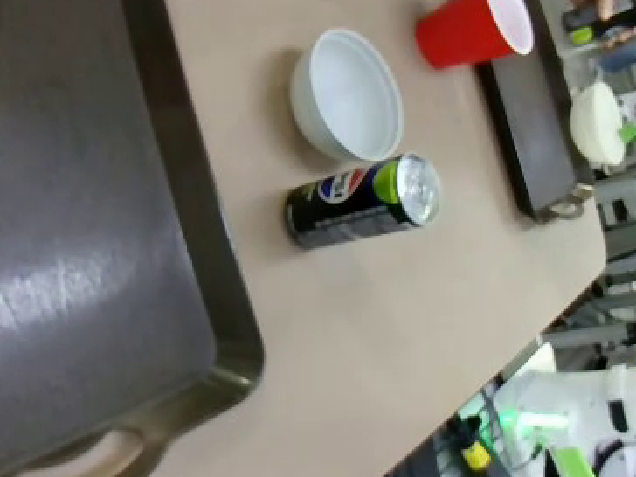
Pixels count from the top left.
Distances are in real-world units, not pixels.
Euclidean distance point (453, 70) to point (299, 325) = 17.7 in
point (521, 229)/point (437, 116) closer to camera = Point (437, 116)
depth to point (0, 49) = 13.7 in
